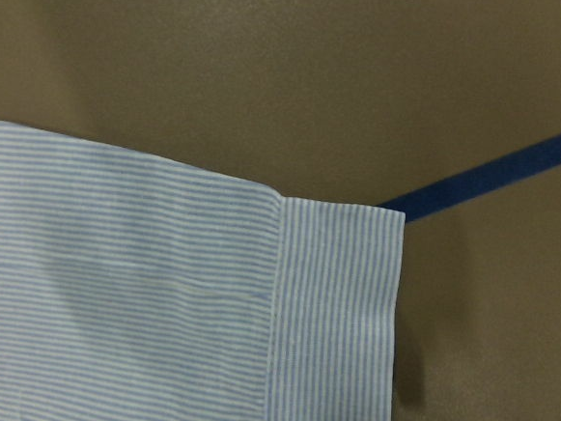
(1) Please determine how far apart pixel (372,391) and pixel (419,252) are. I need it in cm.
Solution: Approximately 5.2 cm
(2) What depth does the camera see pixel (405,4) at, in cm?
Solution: Approximately 15.0 cm
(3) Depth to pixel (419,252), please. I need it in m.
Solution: Approximately 0.159 m
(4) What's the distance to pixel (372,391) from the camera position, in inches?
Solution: Approximately 6.3 in
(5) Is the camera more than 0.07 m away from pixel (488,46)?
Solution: Yes
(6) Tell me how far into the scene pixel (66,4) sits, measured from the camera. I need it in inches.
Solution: Approximately 6.2 in
